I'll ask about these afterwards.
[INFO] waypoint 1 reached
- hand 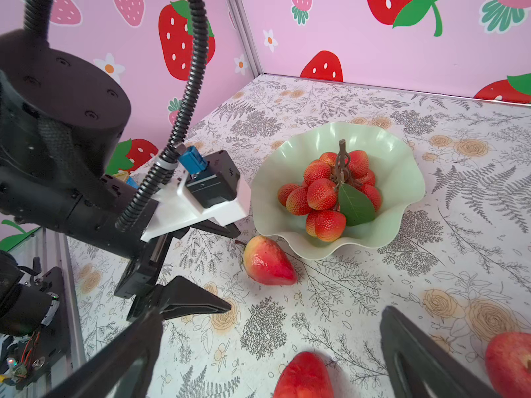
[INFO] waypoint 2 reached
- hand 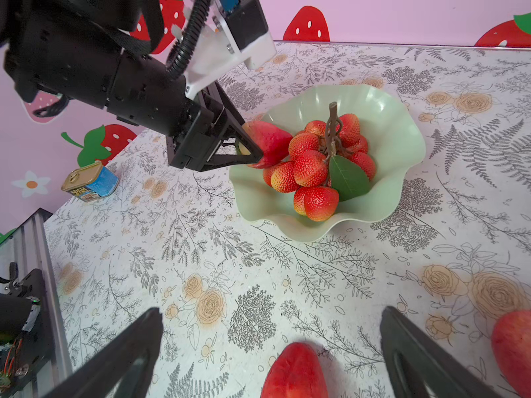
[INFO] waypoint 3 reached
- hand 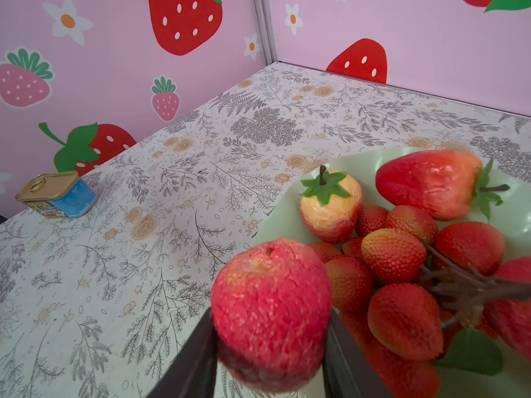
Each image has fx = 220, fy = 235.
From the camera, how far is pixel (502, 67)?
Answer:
Approximately 30.7 cm.
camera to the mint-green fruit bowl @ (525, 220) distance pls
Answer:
Approximately 16.5 cm.
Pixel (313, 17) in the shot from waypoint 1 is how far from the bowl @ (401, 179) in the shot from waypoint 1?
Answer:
Approximately 48.4 cm.
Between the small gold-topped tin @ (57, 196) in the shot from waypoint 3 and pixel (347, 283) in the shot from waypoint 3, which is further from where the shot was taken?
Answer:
The small gold-topped tin @ (57, 196) in the shot from waypoint 3.
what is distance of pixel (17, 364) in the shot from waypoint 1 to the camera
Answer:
Approximately 33.7 cm.
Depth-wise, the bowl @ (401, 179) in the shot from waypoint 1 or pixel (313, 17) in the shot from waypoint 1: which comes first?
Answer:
The bowl @ (401, 179) in the shot from waypoint 1.
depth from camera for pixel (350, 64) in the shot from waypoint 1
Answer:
Approximately 55.2 cm.
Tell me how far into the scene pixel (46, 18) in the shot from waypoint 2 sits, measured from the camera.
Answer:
Approximately 12.7 cm.
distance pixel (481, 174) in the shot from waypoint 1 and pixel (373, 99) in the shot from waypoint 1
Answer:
Approximately 26.0 cm.
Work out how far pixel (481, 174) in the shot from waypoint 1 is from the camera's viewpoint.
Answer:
Approximately 30.0 cm.
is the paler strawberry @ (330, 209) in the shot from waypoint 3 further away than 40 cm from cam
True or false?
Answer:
False.
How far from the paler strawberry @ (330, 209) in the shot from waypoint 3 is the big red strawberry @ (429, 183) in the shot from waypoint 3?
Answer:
Approximately 8.1 cm.
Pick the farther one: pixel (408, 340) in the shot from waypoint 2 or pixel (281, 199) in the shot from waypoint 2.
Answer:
Pixel (281, 199) in the shot from waypoint 2.
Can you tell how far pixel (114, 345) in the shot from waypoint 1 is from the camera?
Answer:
Approximately 7.5 cm.
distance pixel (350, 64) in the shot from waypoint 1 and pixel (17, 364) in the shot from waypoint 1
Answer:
Approximately 81.7 cm.
